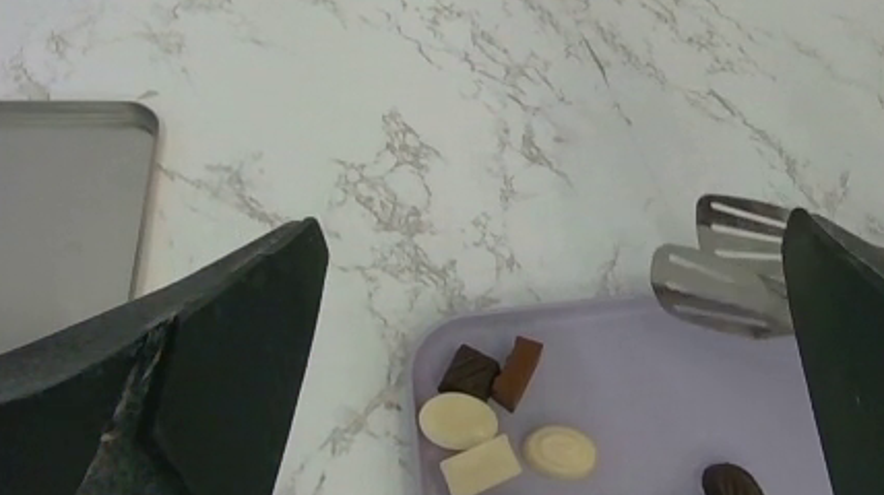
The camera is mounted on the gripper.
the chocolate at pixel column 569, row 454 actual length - 1.5 inches.
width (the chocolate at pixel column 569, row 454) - 1.0 inches.
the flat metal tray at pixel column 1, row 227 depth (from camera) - 17.4 inches.
